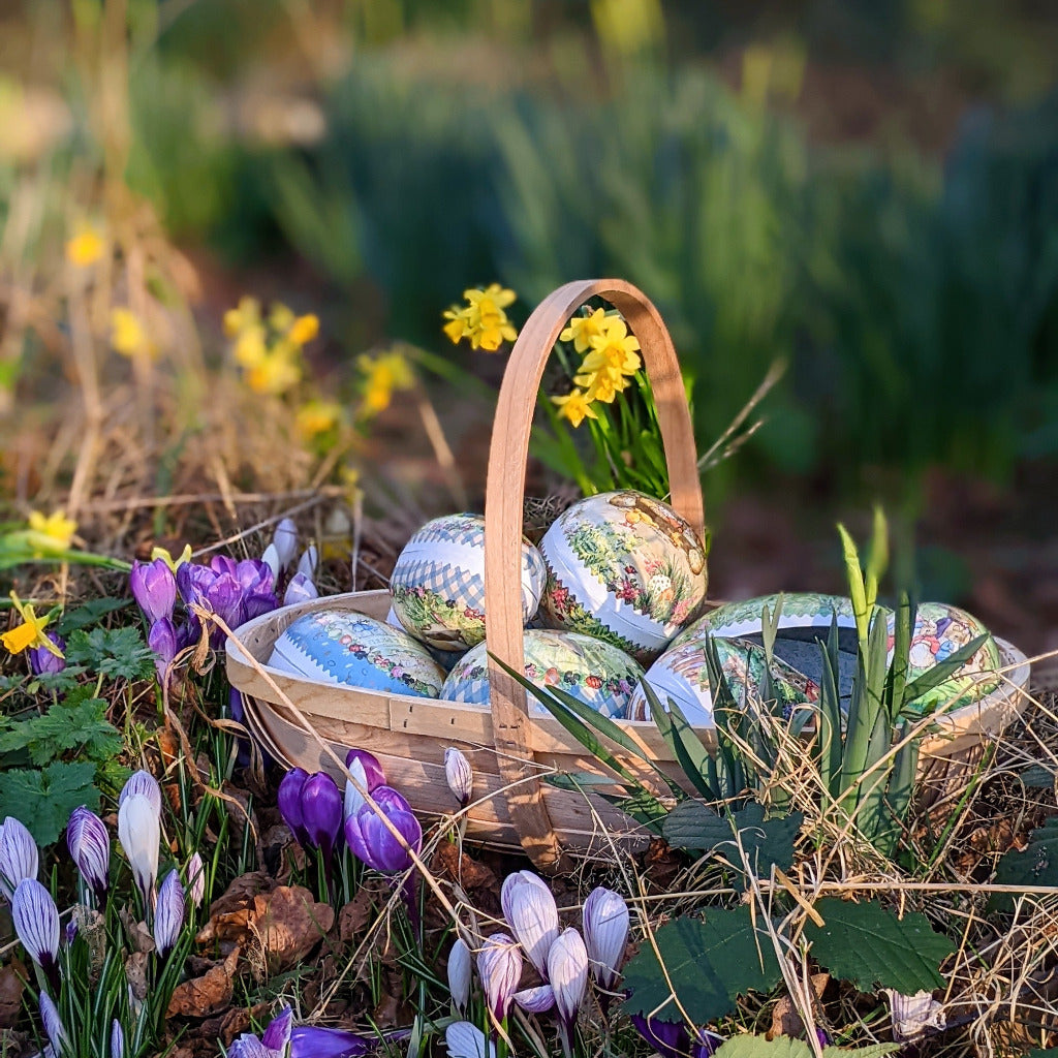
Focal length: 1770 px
### width of the crocus bud at (37,926)? Tell me briefly.
Roughly 0.6 inches.

### Any idea how far the wooden basket at (505,717) is from the crocus bud at (37,926)? Tell me briefly.
7.1 inches

### What would a ruler say the white striped crocus flower at (141,842) is, lengthwise? Tell me briefly.
I'd put the white striped crocus flower at (141,842) at 1.9 inches.

### wondering how long the wooden basket is
Tell me briefly.
That's around 10.9 inches.

